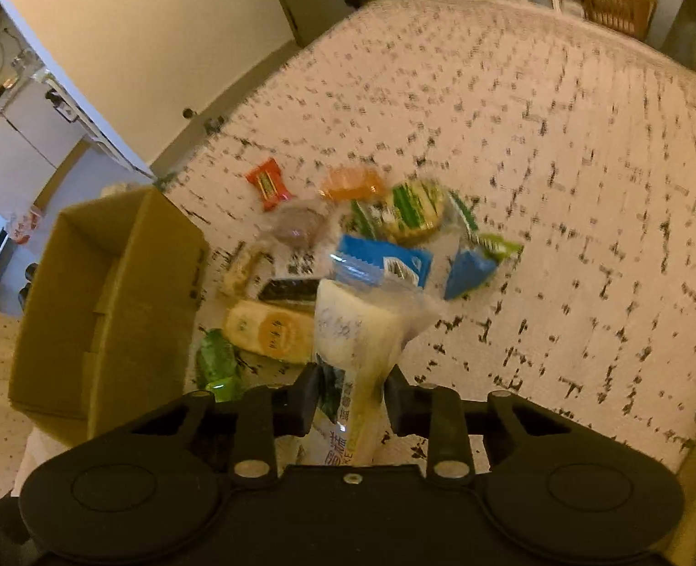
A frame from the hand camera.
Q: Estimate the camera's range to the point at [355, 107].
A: The distance from the camera to the point at [355, 107] is 324 mm.
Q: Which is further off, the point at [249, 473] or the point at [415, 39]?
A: In this photo, of the point at [249, 473] and the point at [415, 39], the more distant one is the point at [415, 39].
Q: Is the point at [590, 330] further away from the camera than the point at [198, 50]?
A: no
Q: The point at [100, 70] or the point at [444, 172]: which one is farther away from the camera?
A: Of the point at [100, 70] and the point at [444, 172], the more distant from the viewpoint is the point at [100, 70].
